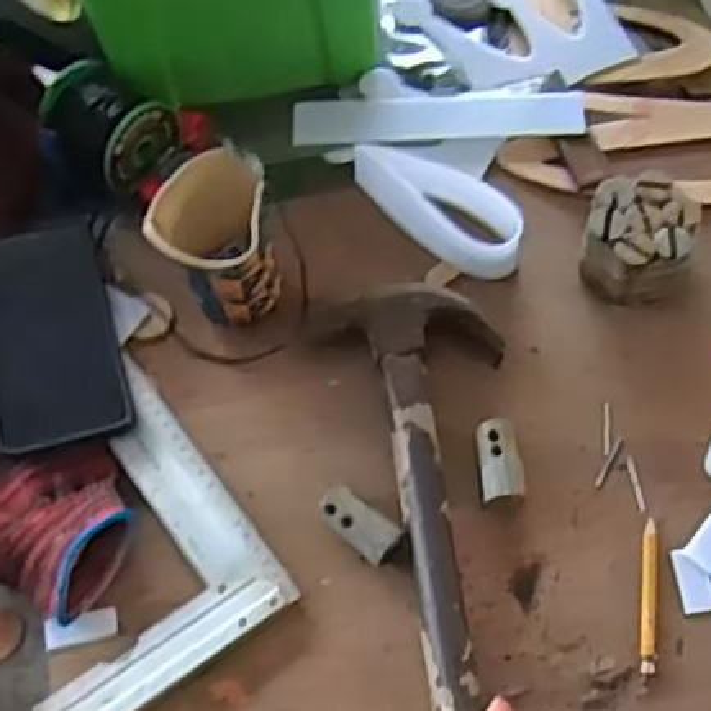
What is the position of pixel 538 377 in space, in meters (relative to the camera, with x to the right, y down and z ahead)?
(0.119, 0.015, 0.640)

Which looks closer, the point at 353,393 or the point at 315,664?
the point at 315,664

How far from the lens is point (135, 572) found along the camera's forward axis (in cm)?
59.7

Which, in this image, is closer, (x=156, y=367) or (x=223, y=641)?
(x=223, y=641)

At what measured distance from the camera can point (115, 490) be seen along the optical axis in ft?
1.986

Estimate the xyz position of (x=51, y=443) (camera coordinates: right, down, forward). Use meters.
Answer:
(-0.180, 0.054, 0.620)

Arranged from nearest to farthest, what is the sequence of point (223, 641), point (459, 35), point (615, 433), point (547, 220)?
point (223, 641)
point (615, 433)
point (547, 220)
point (459, 35)

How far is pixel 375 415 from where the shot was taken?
62.6cm

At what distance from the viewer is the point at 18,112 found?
0.719m

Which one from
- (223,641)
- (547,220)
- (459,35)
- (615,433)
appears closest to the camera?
(223,641)

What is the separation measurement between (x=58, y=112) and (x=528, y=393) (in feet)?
1.241

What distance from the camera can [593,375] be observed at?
25.22 inches

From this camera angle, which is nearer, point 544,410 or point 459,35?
point 544,410

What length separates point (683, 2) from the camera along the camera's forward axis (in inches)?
31.58

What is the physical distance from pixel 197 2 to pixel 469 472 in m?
0.363

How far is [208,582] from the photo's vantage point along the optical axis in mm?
576

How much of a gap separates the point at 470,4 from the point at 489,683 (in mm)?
534

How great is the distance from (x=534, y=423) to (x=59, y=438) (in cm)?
29.0

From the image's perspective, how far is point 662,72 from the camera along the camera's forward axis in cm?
76.8

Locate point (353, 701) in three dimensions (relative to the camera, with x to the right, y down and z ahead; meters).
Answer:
(-0.001, 0.194, 0.553)

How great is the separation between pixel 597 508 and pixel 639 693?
112mm

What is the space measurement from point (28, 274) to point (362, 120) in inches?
10.04

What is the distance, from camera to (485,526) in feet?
1.960
